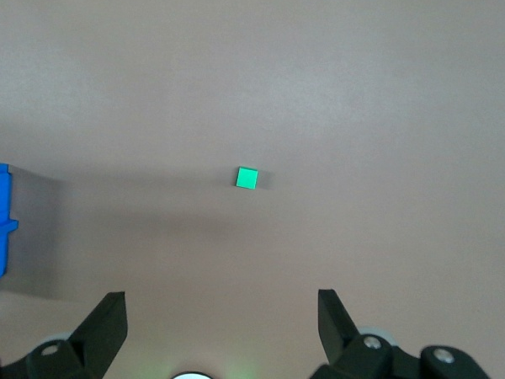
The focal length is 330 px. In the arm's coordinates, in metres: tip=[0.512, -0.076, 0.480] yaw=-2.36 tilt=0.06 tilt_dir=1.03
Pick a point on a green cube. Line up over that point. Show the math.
Green cube: pixel (247, 178)
Where the gripper would land: (250, 178)
Gap right in the picture: about -0.006 m
Gap up in the picture: about -0.001 m
Picture right, in the arm's axes = (cos(yaw), sin(yaw)) = (cos(-2.36), sin(-2.36)) = (-0.710, -0.704)
Picture up, in the arm's axes = (-sin(yaw), cos(yaw)) = (0.704, -0.710)
Move = gap right * picture right + gap up * picture up = -0.006 * (-0.710, -0.704) + (-0.001) * (0.704, -0.710) = (0.004, 0.005) m
Goal = tip + move = (0.512, -0.076) + (0.004, 0.005) = (0.516, -0.071) m
Length of the move = sqrt(0.004^2 + 0.005^2) = 0.006 m
Lined up already (within 0.02 m)? 0.006 < 0.02, so yes
